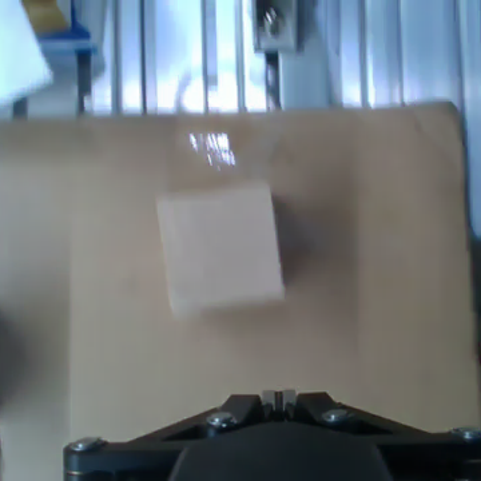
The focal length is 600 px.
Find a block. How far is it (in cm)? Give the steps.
Position in the image: (215, 222)
Opposite edges: (212, 190), (228, 306)
Size in the image = √((228 − 212)² + (306 − 190)²) = 117 px
Real size ≈ 6.0 cm
Depth = focal length × real size ÷ size in the image = 600 × 6.0 ÷ 117 = 30.8 cm
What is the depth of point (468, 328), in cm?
37.2
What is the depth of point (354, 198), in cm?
37.3
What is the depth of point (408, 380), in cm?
37.1
